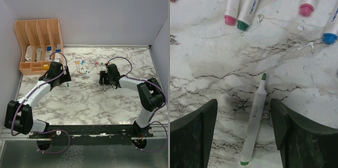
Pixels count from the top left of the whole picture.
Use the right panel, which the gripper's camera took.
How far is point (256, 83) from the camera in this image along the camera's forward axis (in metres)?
0.15

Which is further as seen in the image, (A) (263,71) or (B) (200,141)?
(A) (263,71)

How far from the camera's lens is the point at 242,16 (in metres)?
0.13

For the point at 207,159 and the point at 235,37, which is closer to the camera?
the point at 207,159

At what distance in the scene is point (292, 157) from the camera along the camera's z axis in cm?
8.2

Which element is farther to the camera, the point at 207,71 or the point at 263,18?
the point at 207,71

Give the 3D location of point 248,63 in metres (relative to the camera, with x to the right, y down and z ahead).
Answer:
(-0.006, -0.022, 0.151)

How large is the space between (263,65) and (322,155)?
0.11 meters

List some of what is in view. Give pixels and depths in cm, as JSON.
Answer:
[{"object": "uncapped white pen", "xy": [254, 127], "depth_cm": 15.6}]

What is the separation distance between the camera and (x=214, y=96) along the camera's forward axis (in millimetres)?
167

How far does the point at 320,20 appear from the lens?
131 millimetres

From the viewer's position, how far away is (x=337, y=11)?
121 mm

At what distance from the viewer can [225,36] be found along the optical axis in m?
0.15

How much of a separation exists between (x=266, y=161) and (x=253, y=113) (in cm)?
6.4

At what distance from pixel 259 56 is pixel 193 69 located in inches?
3.27

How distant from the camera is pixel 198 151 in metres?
0.09

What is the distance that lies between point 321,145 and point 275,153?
12.6 cm

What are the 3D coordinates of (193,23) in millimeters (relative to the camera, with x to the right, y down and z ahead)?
(-70, -70, 156)
